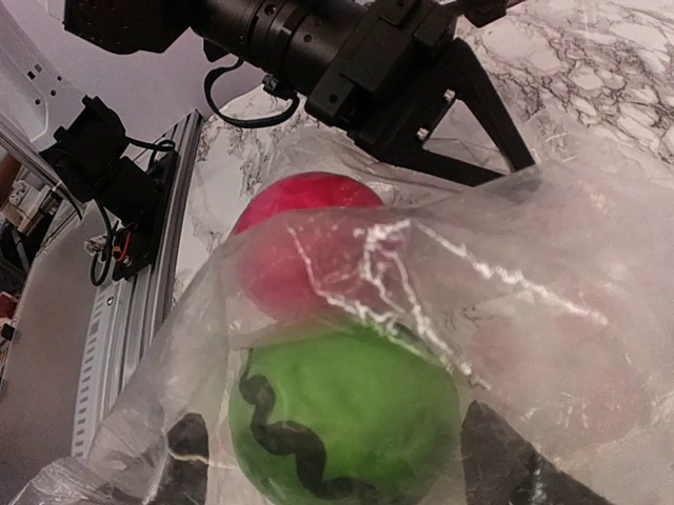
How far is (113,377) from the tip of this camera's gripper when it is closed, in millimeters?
264

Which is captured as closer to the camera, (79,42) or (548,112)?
(548,112)

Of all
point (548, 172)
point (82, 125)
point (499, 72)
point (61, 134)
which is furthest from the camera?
point (82, 125)

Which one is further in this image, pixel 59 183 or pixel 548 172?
pixel 59 183

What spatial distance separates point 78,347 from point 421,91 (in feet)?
1.329

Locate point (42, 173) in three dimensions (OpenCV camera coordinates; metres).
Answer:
(-0.531, -0.142, 0.520)

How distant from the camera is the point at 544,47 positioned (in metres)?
0.232

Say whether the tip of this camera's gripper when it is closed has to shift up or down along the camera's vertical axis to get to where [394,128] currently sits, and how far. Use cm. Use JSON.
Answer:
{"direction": "up", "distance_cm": 10.3}

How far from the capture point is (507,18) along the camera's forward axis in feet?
0.918

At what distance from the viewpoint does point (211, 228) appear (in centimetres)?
30.7

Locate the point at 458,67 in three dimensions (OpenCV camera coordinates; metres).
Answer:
(0.056, -0.079, 0.137)

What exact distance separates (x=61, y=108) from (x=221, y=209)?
0.192 meters

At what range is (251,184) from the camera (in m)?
0.315

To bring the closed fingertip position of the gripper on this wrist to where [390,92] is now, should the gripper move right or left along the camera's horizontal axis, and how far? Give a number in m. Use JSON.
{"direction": "right", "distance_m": 0.024}

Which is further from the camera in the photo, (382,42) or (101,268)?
(101,268)

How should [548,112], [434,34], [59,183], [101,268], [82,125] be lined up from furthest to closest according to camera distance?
[59,183]
[101,268]
[82,125]
[548,112]
[434,34]

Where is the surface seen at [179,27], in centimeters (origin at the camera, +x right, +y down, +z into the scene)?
(-8.1, -12.1, 16.1)

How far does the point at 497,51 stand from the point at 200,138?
37.2 centimetres

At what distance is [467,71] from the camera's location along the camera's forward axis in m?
0.137

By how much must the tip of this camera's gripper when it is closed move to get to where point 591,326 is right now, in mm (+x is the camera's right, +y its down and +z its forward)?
(103, -21, 23)

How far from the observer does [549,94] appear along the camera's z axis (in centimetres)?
20.5

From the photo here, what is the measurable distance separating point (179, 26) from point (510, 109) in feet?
0.702

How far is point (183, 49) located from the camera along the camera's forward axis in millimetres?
462

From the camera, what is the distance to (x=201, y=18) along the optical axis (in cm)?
16.1

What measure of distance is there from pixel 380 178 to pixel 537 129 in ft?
0.360

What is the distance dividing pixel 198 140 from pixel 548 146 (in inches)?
16.87

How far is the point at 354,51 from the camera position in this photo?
0.120 metres
